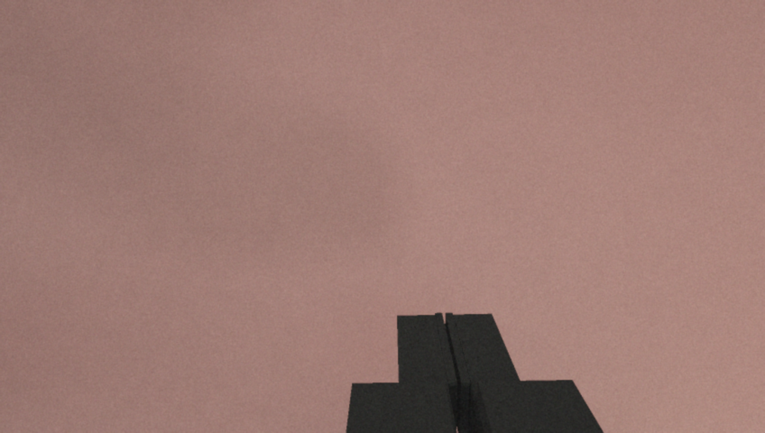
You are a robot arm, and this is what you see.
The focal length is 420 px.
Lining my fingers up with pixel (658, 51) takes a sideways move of 0.128 metres to the right.
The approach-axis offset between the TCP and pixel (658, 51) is 0.131 metres.
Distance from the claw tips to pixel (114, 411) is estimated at 0.162 metres.
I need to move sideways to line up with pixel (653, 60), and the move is 0.125 metres to the right.
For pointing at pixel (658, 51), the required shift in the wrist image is up.
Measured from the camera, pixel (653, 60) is 0.225 metres away.
